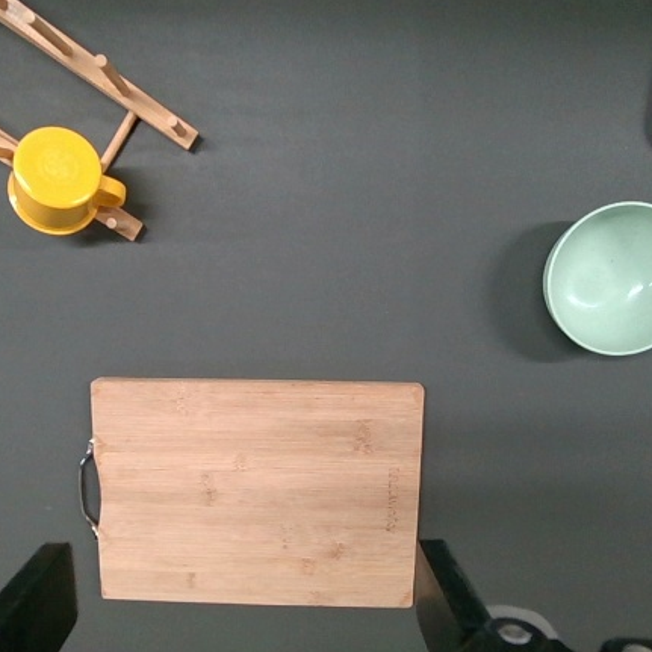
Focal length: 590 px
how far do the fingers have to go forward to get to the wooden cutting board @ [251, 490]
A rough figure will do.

17 inches

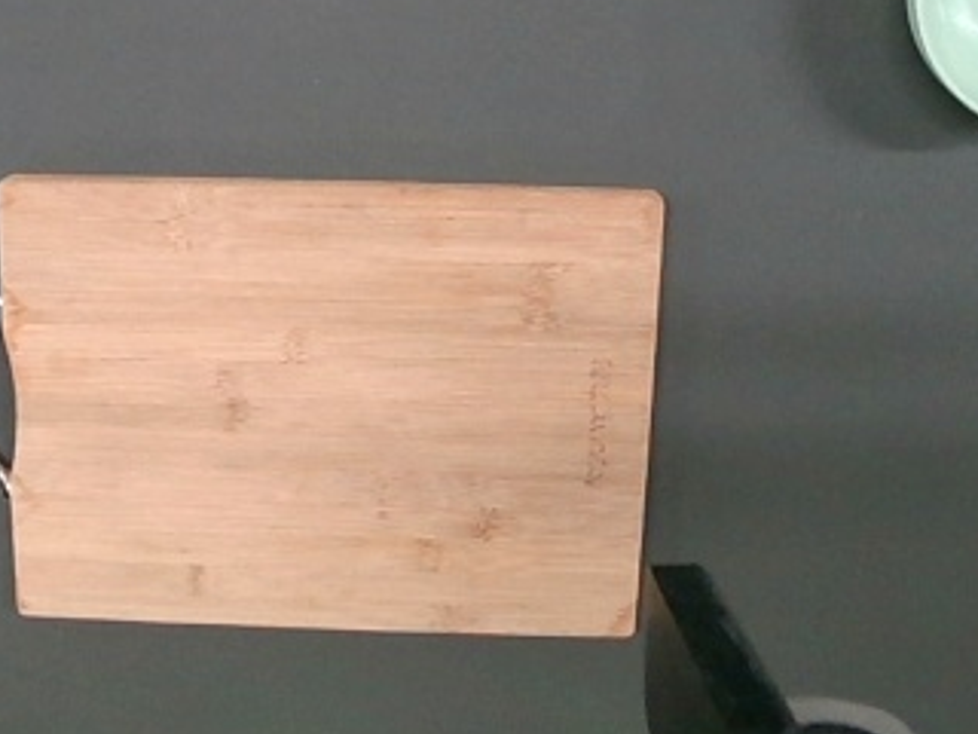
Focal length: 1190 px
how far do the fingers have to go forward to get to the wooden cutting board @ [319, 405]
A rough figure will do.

17 inches

